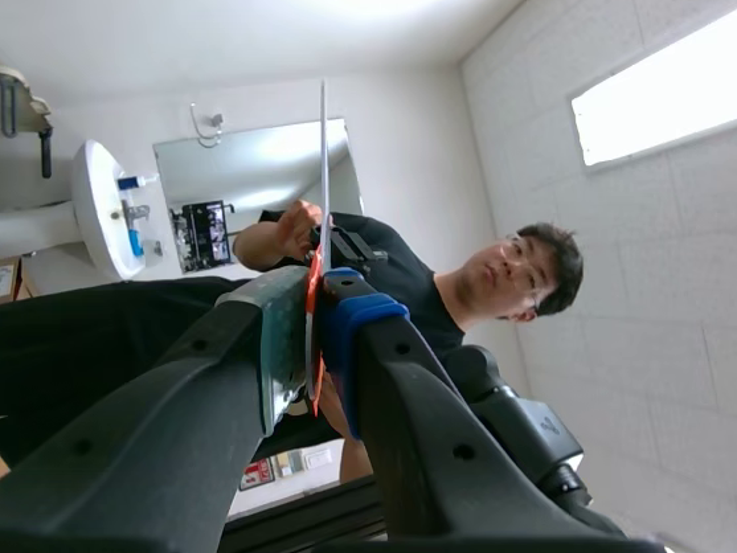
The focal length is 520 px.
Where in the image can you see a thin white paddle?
(323,171)

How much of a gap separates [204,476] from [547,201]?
92.25 inches

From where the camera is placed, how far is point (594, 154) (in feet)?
6.308

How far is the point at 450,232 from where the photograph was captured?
2.663m

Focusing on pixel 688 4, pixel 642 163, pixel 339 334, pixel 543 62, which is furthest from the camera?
pixel 543 62

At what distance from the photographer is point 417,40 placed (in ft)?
7.331

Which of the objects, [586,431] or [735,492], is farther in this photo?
[586,431]

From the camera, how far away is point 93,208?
6.192ft

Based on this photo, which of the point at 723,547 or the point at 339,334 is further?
the point at 723,547

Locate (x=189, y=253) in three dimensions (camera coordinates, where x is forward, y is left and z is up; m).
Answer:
(2.467, 0.854, 0.111)

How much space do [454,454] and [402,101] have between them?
2656 millimetres

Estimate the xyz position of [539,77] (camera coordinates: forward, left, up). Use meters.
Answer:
(2.075, -0.688, 0.804)

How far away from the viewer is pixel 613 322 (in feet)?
6.808

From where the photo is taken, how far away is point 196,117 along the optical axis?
7.754ft

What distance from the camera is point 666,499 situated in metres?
2.074

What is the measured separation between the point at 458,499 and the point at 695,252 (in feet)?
6.211

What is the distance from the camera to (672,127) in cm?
159.6

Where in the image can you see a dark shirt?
[397,257]

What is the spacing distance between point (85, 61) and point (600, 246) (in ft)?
6.834
